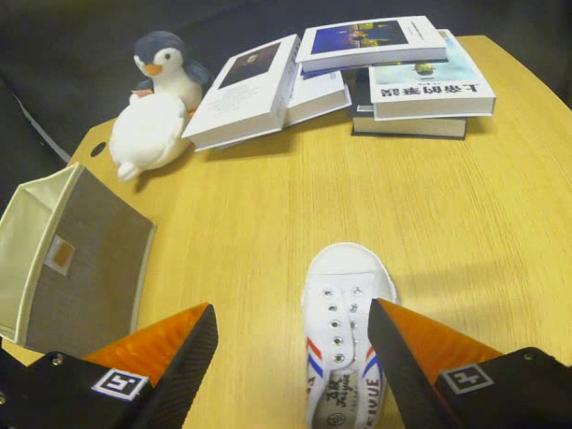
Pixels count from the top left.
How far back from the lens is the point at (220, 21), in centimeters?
~56.6 cm.
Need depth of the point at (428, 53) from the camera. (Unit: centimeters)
~35.7 cm.
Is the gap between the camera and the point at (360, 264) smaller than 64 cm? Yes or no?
Yes.
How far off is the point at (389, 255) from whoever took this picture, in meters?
~0.313 m.
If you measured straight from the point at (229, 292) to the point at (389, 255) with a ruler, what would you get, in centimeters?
~18.9 cm.
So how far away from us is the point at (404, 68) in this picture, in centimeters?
~37.2 cm.
